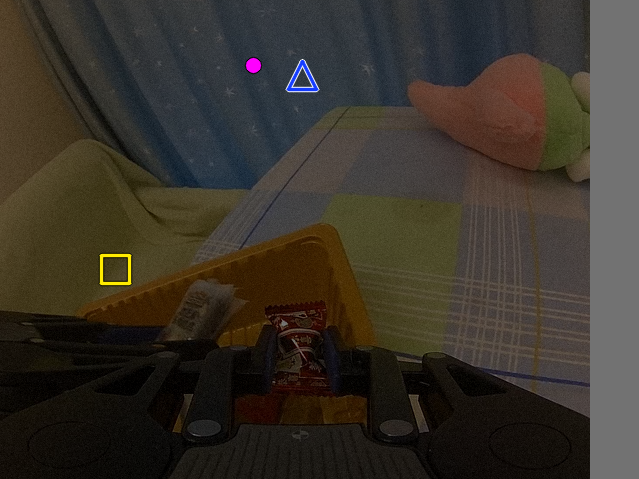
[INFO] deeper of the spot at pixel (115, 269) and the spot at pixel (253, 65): the spot at pixel (115, 269)
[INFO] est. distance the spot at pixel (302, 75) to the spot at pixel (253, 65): 12 centimeters
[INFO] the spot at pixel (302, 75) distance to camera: 63 centimeters
